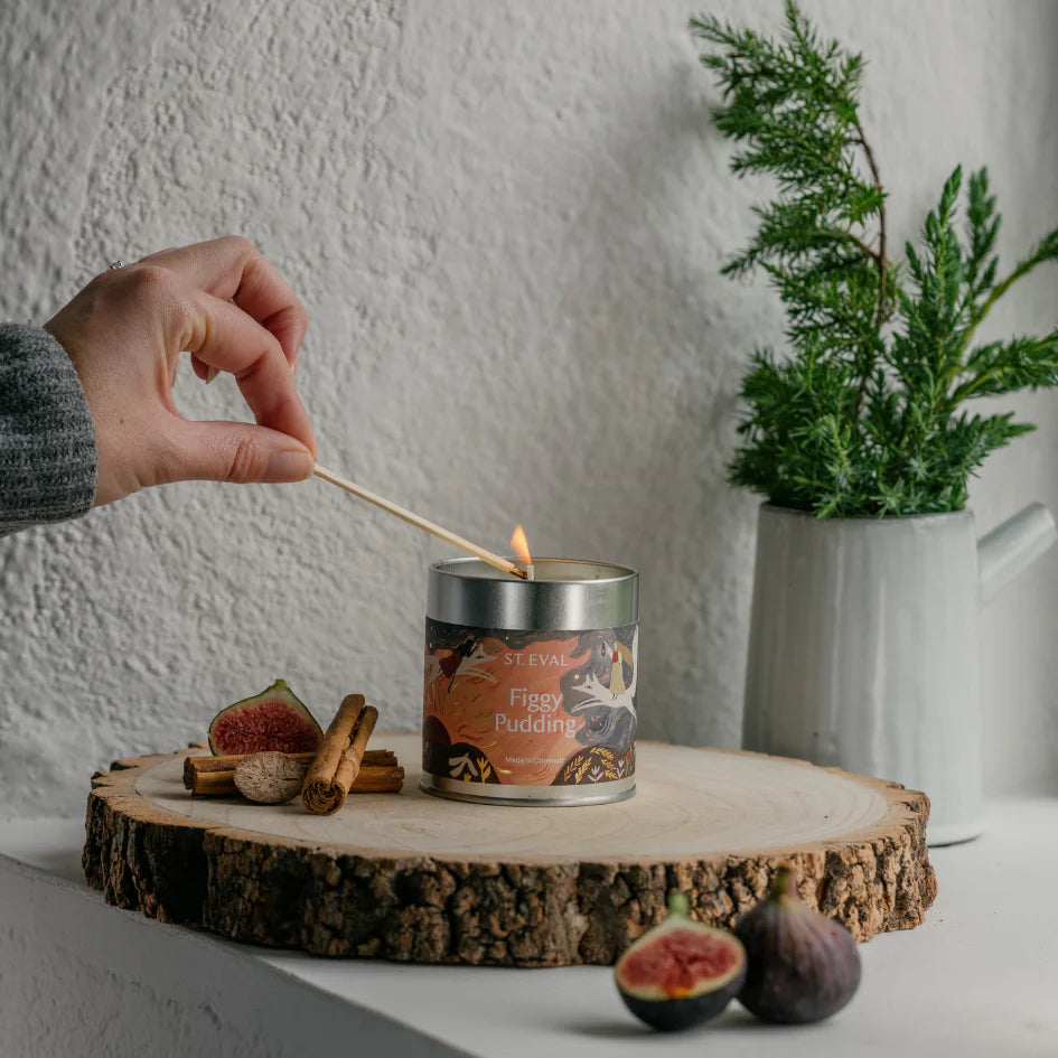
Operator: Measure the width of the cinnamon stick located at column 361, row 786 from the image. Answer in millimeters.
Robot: 10 millimeters.
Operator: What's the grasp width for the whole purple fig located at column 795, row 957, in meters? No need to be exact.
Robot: 0.05 meters.
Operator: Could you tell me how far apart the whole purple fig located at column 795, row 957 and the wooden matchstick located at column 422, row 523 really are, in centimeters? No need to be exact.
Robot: 23 centimeters.
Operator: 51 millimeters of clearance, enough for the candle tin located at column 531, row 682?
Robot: No.
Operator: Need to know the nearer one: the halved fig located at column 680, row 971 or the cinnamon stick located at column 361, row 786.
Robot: The halved fig.
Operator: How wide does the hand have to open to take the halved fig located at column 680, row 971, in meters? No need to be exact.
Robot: 0.04 meters.
